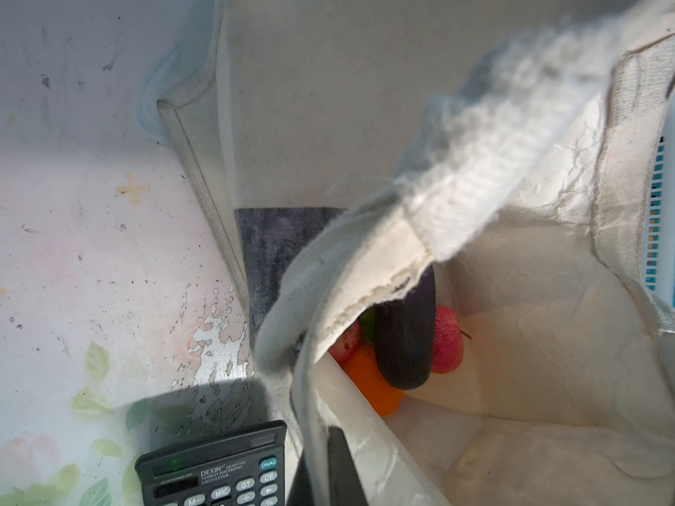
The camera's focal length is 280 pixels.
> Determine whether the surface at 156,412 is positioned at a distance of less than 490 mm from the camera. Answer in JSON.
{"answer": true}
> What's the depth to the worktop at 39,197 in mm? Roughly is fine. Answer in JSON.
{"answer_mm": 205}
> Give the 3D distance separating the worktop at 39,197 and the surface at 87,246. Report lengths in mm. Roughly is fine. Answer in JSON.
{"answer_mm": 43}
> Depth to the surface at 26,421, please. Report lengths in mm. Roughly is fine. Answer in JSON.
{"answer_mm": 201}
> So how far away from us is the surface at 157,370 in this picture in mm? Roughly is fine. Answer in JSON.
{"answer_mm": 239}
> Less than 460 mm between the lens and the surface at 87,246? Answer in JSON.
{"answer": true}
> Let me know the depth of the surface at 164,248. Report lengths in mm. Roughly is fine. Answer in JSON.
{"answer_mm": 240}
